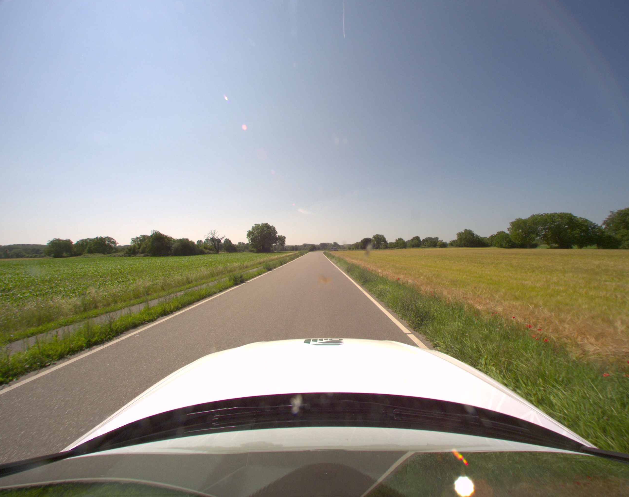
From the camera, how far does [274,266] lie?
21.7 metres

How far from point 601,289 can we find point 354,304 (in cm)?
1010

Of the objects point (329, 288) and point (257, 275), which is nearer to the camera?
point (329, 288)

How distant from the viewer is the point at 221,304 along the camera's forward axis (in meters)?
7.20

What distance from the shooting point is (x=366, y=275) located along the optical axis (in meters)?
10.1

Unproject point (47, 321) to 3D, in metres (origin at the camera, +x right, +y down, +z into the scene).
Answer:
(-8.53, 2.31, 7.82)

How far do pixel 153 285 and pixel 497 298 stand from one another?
51.1ft

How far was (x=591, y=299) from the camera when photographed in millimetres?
7474

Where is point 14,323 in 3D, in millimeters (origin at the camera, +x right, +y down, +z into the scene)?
(-8809, 2179, 7213)

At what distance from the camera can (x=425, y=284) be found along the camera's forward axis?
9.79 metres

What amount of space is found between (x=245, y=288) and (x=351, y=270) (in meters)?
7.05

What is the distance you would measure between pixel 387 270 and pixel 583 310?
11.7 meters

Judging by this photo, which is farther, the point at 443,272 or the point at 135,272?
the point at 135,272

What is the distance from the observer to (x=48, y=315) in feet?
26.0

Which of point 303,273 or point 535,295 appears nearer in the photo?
point 535,295

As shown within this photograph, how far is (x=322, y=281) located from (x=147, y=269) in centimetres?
3051

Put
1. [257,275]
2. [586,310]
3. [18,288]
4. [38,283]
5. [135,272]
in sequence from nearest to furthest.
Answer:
1. [586,310]
2. [257,275]
3. [18,288]
4. [38,283]
5. [135,272]

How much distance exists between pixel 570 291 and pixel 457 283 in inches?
152

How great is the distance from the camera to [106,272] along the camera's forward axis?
27.5 meters

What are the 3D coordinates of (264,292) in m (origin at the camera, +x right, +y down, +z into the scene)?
(-1.85, 1.62, 8.89)

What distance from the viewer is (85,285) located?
19178mm

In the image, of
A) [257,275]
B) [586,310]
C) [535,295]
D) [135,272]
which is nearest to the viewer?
[586,310]

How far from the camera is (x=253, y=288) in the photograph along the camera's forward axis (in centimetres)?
1001
